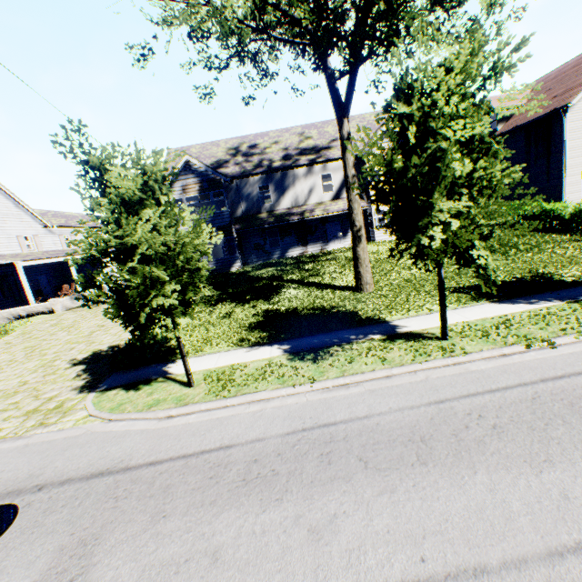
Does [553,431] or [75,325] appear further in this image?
[75,325]

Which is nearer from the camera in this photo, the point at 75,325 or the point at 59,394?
the point at 59,394

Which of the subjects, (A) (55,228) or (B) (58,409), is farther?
(A) (55,228)

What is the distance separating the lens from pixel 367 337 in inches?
356

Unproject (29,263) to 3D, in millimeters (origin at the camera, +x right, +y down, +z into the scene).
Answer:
(-18657, -1979, 20766)

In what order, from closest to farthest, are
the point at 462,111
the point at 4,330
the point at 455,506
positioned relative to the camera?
the point at 455,506
the point at 462,111
the point at 4,330

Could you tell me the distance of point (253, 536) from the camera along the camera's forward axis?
12.4 ft

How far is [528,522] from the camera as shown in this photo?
11.1ft

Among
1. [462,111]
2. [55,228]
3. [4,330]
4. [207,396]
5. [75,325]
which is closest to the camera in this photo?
[462,111]

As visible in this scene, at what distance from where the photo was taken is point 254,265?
80.7ft

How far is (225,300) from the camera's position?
1519 centimetres

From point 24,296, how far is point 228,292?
2175 cm

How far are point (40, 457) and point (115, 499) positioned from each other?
111 inches

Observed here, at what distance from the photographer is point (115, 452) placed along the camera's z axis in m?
5.93

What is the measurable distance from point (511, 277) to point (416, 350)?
7.58m

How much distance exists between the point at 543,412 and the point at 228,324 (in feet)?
33.8

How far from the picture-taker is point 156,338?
38.8 feet

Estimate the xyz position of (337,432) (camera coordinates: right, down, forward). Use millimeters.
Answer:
(866, 2614, 5379)

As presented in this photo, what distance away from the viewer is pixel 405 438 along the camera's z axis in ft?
16.2

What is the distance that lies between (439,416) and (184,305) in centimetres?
655

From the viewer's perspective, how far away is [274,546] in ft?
11.9

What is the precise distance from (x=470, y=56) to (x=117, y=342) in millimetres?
15084

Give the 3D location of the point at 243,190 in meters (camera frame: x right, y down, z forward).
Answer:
(-3.78, -7.95, 23.03)
